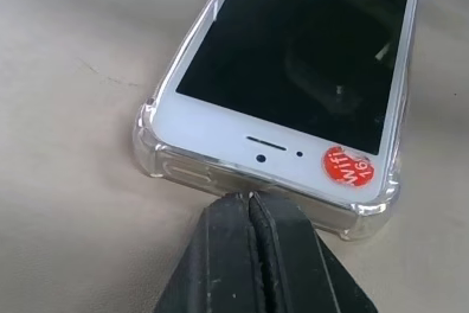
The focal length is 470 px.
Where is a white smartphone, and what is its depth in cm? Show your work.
Position in the image: (283, 84)
Edge pixels: (196, 21), (406, 73)
Apparent size = sqrt((406 - 196)**2 + (73 - 21)**2) = 216 px
Physical size ~ 6.0 cm
Distance from the camera = focal length * physical size / apparent size = 470 * 6.0 / 216 = 13.1 cm
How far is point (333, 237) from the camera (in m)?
0.106
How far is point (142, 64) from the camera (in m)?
0.131
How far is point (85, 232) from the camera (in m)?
0.101
